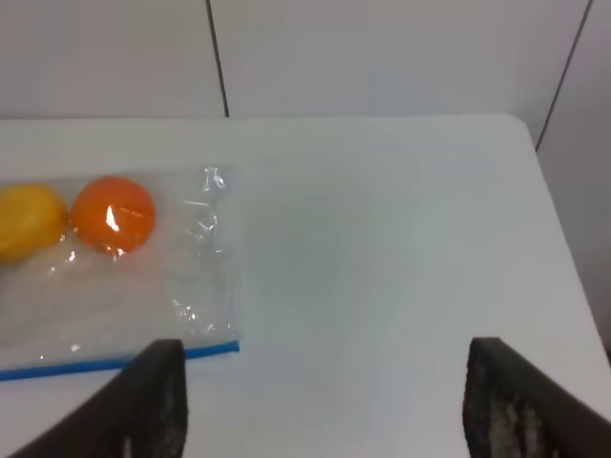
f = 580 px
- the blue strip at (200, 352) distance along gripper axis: 323 millimetres
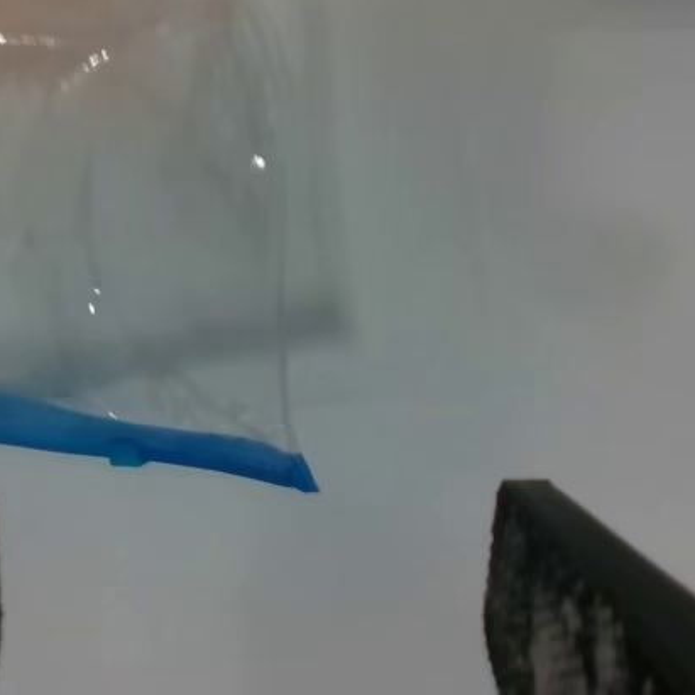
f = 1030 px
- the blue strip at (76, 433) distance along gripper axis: 146 millimetres
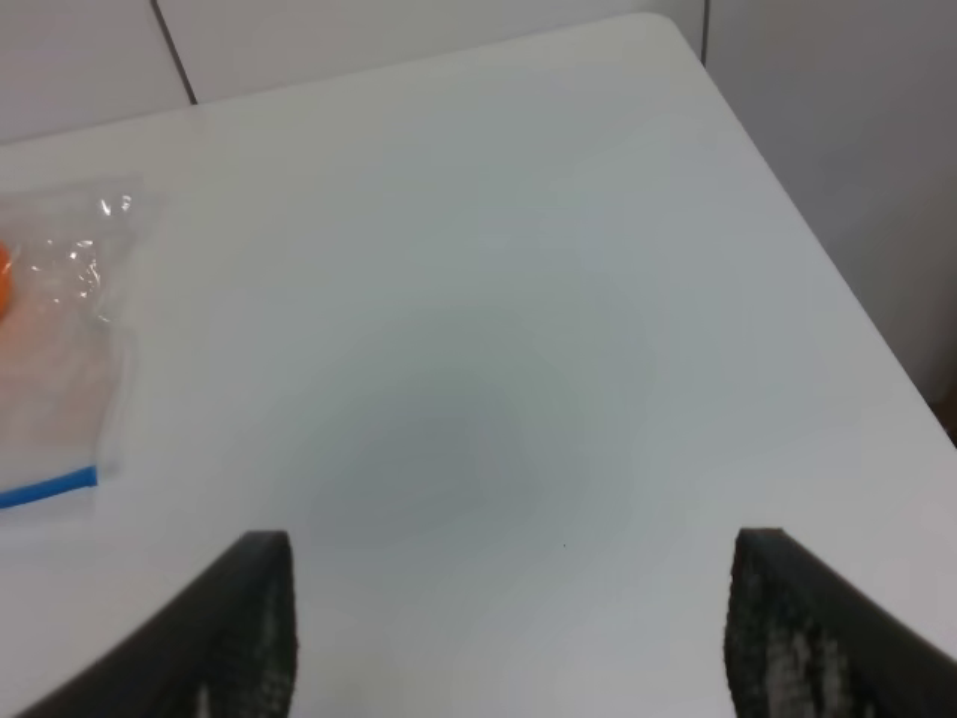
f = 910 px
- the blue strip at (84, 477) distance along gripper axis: 286 millimetres
